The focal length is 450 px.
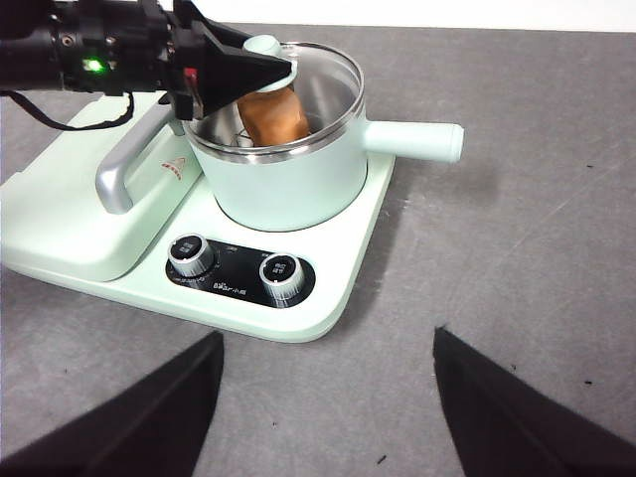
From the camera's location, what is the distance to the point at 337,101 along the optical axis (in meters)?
0.412

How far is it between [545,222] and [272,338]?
0.284m

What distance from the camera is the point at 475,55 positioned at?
0.638 m

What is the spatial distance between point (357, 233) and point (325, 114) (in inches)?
4.76

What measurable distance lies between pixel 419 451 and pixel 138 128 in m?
0.354

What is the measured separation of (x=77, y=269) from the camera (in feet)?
1.241

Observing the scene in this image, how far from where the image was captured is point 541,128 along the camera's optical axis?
523mm

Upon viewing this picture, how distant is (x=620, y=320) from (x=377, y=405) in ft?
0.688

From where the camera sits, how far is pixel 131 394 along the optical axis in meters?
0.088

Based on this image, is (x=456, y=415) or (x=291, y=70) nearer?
(x=456, y=415)

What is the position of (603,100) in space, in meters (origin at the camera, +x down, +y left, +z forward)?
(-0.164, -0.333, 0.539)

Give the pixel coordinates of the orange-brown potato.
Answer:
(273, 115)

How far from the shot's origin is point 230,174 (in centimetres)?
35.4

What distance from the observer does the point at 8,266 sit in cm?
42.5

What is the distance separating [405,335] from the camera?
0.381 metres

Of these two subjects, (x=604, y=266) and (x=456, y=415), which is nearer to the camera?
(x=456, y=415)

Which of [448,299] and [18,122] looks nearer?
[448,299]

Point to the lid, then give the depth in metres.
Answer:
(318, 85), 0.417 metres

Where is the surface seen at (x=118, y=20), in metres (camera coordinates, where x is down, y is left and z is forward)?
(-0.135, 0.129, 0.280)
